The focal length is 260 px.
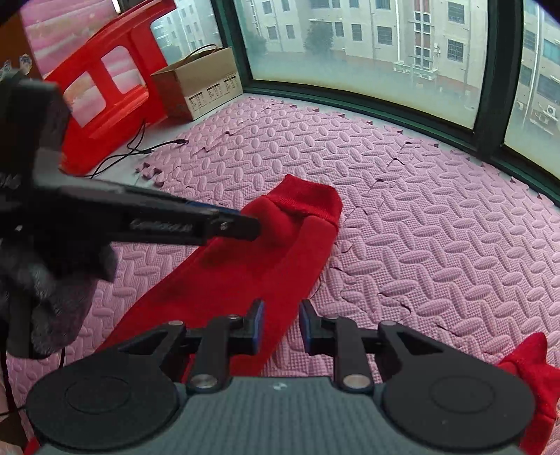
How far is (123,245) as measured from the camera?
11.82 inches

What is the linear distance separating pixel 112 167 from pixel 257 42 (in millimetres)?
463

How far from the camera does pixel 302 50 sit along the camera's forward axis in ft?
1.496

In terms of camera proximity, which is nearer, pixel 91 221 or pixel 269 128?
pixel 91 221

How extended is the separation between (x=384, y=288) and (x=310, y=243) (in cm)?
7.6

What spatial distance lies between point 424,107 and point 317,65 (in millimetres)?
244

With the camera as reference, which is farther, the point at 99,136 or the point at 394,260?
the point at 99,136

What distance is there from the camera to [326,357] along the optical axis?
0.594 ft

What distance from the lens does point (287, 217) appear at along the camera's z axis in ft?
0.808

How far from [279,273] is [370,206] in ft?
0.430

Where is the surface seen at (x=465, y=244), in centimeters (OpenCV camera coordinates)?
(19.0, 0.2, 21.7)

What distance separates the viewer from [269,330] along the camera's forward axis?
0.179m

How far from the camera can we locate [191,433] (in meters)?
0.038

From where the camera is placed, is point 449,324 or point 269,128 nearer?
point 449,324

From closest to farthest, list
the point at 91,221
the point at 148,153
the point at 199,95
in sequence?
the point at 91,221
the point at 148,153
the point at 199,95

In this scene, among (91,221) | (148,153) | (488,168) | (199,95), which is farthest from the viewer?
(199,95)

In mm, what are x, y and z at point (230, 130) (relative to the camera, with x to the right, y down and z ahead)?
(-90, -206, 442)

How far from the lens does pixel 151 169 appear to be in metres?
0.413

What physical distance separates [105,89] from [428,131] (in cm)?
101.0

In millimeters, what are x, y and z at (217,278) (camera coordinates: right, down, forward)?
(-55, 32, 229)

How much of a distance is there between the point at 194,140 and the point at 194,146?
0.094ft

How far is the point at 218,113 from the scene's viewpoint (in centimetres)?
51.7

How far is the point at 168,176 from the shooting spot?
0.385 metres
